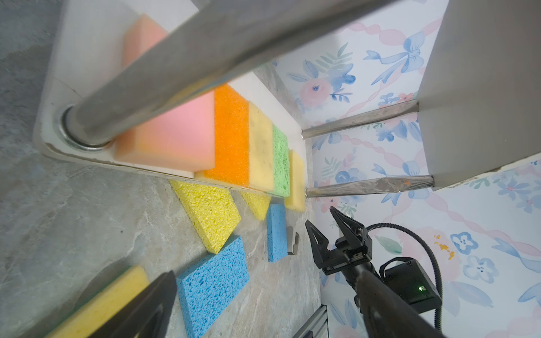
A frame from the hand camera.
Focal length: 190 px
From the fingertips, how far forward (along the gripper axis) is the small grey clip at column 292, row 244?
I'd say 0.293 metres.
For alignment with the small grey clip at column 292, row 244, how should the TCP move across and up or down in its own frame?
Shift 0.066 metres right and 0.287 metres down.
